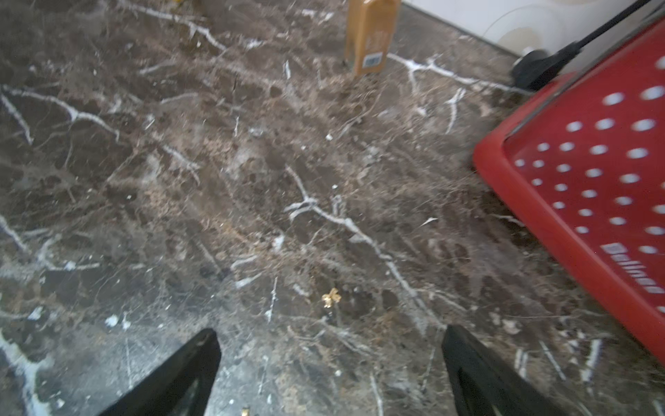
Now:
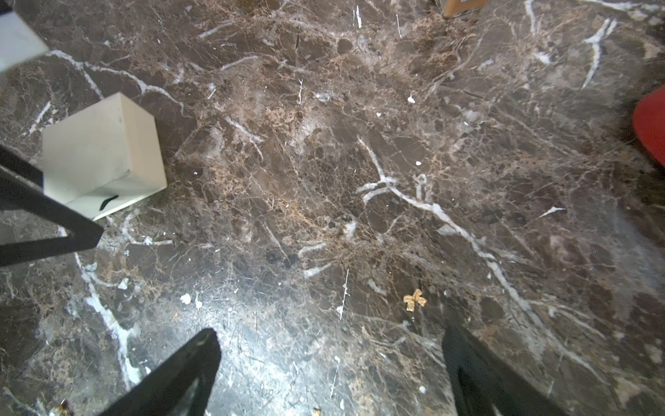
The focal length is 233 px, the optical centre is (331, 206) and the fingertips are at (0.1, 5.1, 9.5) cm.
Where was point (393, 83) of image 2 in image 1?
[315, 123]
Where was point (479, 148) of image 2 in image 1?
[379, 175]
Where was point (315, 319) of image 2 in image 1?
[245, 325]
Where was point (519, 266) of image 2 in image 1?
[408, 263]
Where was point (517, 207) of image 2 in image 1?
[406, 218]
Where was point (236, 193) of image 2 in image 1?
[171, 214]
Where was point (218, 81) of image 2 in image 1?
[157, 113]
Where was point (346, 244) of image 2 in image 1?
[275, 256]
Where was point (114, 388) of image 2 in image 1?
out of view
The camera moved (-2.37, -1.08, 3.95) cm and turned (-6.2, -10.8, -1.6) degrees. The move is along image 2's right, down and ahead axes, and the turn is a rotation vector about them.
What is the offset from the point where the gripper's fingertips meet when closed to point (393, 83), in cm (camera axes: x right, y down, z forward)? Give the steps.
Match in image 1: (315, 123)
Lens distortion: small
Corrected for the turn = (315, 123) rotated by (6.2, 10.8, 1.6) degrees = (362, 93)
Disparity in x = 362 - 393 = -31 px
Pixels from centre = 362 - 331 = 31 px
Depth = (focal length * move right - pixels from centre * move ahead) / disparity = (233 * (-2.37) - 31 * 3.95) / (-31) = (-552.21 - 122.45) / (-31) = -674.66 / (-31) = 21.8 cm
Right of the camera ≈ 5.7 cm
Down from the camera ≈ -10.7 cm
Offset = (right, down, depth) - fingertips = (5.7, -10.7, 21.8) - (0.1, 5.1, 9.5) = (5.6, -15.8, 12.3) cm
Would the fingertips close on that exact spot? no
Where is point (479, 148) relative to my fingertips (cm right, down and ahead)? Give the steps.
Match in image 1: (379, 175)
Lens distortion: small
Corrected for the turn = (379, 175) rotated by (6.2, 10.8, 1.6) degrees = (430, 148)
Disparity in x = 430 - 479 = -49 px
Pixels from centre = 430 - 331 = 99 px
Depth = (focal length * move right - pixels from centre * move ahead) / disparity = (233 * (-2.37) - 99 * 3.95) / (-49) = (-552.21 - 391.05) / (-49) = -943.26 / (-49) = 19.3 cm
Right of the camera ≈ 12.3 cm
Down from the camera ≈ -4.5 cm
Offset = (right, down, depth) - fingertips = (12.3, -4.5, 19.3) - (0.1, 5.1, 9.5) = (12.2, -9.6, 9.8) cm
Would the fingertips close on that exact spot? no
